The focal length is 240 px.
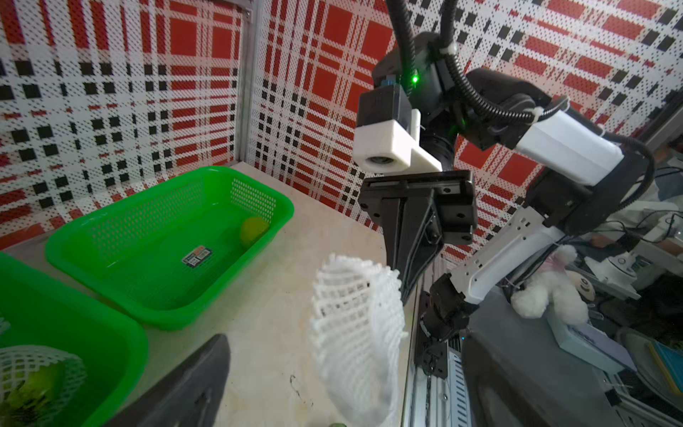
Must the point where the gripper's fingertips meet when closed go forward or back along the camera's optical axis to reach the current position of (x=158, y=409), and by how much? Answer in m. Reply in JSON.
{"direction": "back", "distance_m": 0.034}

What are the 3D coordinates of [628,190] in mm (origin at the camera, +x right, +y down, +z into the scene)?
(371, -25, 314)

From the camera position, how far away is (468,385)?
91mm

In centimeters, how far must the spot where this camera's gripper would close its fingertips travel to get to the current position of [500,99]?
27.0

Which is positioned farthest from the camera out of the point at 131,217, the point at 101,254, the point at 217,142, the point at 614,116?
the point at 217,142

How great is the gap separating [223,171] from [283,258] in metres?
0.269

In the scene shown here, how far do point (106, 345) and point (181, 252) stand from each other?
21.7 centimetres

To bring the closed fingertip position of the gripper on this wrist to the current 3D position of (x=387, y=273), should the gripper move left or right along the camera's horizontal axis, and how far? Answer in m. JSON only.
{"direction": "right", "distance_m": 0.022}

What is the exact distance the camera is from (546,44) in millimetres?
527

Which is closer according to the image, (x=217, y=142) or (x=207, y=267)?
(x=207, y=267)

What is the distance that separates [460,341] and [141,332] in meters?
0.617

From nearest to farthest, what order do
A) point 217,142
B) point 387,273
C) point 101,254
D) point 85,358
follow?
1. point 387,273
2. point 85,358
3. point 101,254
4. point 217,142

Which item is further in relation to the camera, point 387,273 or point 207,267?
point 207,267

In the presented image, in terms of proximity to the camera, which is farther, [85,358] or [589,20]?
[589,20]

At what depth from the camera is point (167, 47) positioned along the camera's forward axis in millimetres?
538

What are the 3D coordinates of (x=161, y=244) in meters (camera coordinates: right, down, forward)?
(-0.394, 0.067, 0.514)

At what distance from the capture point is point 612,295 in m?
1.061

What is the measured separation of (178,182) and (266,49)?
459 mm

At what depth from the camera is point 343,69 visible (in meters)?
0.679

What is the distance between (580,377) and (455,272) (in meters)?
0.469

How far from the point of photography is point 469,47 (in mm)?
573

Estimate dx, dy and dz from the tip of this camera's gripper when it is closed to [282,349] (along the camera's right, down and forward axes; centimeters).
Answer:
(-11.5, 18.8, 34.4)

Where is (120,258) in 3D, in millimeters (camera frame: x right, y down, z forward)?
(-430, 84, 458)

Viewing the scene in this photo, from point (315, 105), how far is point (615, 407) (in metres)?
1.064

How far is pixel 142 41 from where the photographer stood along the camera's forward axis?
489 mm

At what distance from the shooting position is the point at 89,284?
0.332 meters

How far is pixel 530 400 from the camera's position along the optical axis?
6.3 cm
